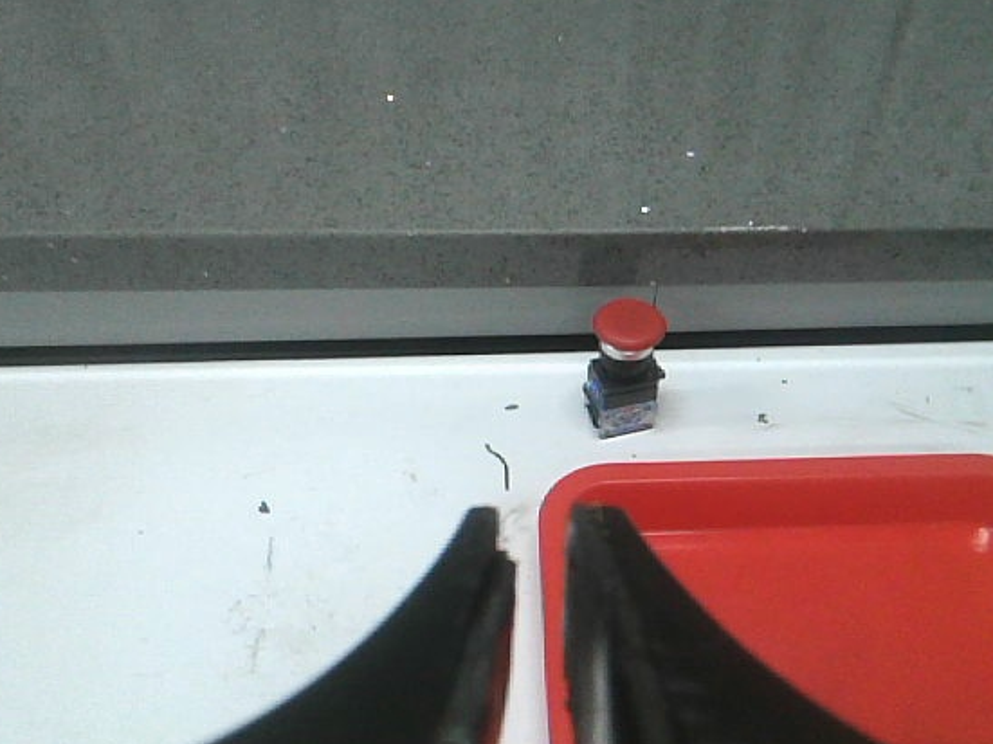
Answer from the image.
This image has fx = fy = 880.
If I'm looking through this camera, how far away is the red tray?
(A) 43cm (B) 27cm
(A) 43cm
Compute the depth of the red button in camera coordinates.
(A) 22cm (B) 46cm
(B) 46cm
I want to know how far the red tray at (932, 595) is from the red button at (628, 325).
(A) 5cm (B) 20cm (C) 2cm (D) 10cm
(B) 20cm
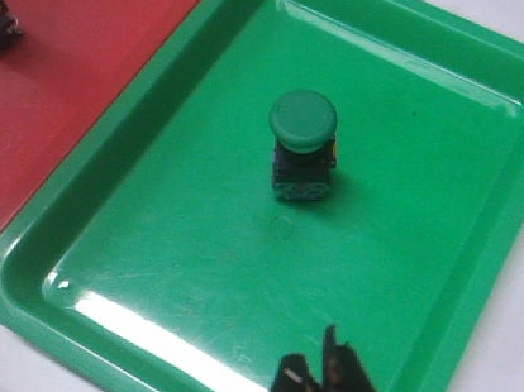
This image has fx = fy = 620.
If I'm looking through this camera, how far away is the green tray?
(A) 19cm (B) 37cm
(B) 37cm
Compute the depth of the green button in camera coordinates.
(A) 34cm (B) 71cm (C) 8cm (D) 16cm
(A) 34cm
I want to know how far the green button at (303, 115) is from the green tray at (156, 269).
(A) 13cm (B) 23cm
(A) 13cm
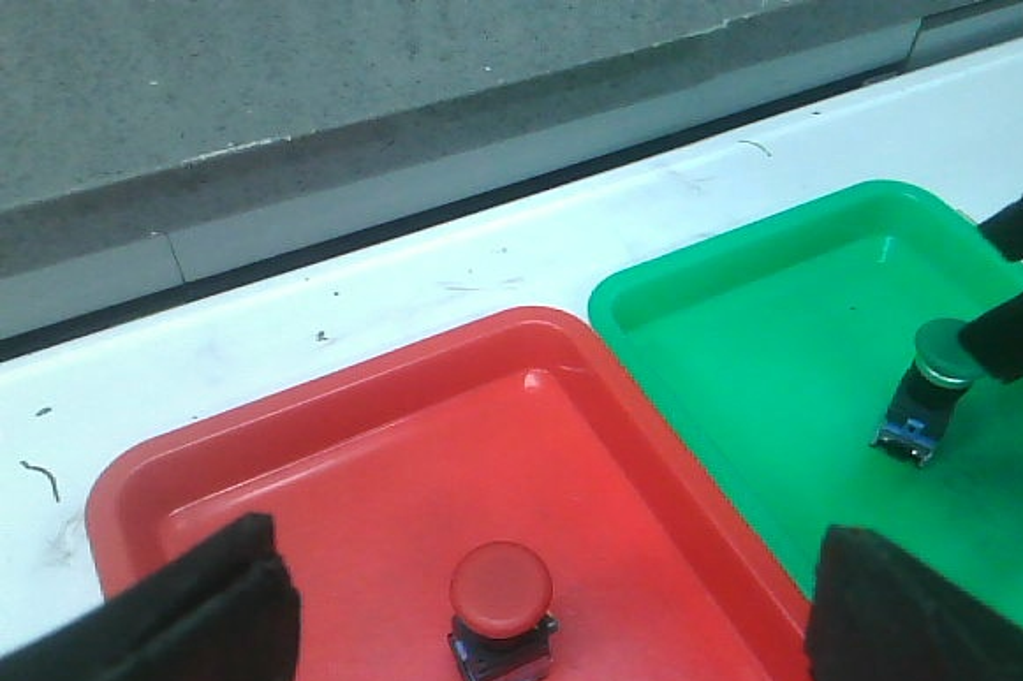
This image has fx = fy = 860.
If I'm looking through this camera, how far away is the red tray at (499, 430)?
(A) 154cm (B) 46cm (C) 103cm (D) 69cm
(B) 46cm
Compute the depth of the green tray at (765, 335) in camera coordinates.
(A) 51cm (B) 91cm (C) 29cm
(A) 51cm
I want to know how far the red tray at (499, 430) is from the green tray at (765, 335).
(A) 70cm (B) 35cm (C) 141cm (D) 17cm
(D) 17cm
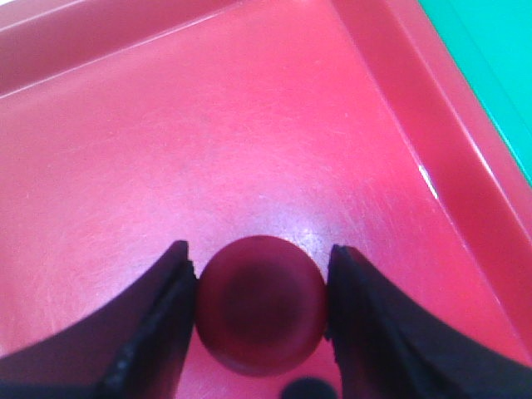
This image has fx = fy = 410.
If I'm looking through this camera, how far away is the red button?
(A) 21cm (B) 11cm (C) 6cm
(B) 11cm
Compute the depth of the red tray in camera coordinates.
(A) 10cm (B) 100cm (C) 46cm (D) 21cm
(D) 21cm
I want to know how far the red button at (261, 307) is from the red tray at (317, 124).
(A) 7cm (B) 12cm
(B) 12cm
